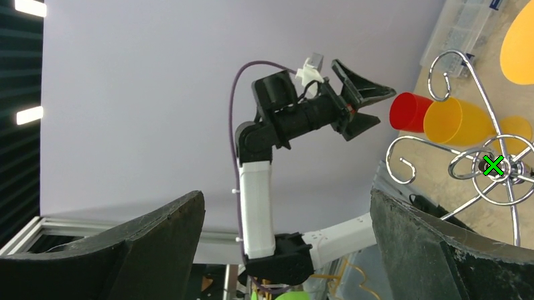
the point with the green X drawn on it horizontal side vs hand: right
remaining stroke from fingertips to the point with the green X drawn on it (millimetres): 55
